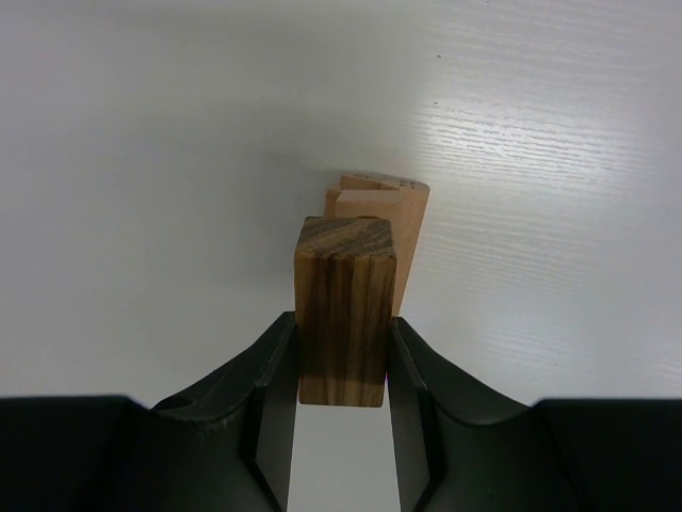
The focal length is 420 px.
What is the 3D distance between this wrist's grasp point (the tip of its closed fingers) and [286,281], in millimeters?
124

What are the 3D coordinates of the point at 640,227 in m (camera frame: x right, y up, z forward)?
(0.166, 0.019, 0.236)

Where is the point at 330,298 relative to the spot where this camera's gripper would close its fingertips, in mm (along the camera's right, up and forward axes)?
(-2, 11, -26)

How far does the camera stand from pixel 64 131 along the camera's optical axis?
0.246 m

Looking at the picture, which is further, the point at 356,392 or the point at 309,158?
the point at 309,158

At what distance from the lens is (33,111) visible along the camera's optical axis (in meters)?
0.244

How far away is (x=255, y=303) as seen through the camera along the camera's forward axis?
275 mm

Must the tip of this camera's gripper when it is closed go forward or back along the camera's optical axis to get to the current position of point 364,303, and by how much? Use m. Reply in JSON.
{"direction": "back", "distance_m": 0.026}

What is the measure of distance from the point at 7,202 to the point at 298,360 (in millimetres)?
274

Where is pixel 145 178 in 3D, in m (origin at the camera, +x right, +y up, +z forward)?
(-0.123, 0.050, 0.252)

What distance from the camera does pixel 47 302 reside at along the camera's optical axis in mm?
289

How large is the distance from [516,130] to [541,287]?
0.095m

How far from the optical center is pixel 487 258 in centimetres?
25.1

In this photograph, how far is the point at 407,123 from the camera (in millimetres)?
228

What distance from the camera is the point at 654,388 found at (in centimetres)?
27.0

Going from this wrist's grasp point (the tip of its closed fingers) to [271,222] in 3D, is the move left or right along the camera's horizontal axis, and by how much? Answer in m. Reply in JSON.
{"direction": "left", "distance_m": 0.044}

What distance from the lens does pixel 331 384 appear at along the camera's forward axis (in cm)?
13.7

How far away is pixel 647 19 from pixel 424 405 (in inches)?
9.30

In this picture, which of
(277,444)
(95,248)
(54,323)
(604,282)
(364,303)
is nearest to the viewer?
(277,444)

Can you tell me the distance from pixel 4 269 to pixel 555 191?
357 millimetres

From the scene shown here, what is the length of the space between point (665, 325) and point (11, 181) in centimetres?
41.7

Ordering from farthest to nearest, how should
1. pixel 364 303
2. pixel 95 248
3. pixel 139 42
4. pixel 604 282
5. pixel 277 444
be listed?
pixel 95 248, pixel 604 282, pixel 139 42, pixel 364 303, pixel 277 444

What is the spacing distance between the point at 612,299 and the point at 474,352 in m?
0.088

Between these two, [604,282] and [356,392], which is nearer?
[356,392]

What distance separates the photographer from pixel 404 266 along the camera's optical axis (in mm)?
220

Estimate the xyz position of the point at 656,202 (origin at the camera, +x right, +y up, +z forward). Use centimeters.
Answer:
(17.2, 3.3, 23.1)

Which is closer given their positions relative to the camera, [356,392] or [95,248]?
[356,392]
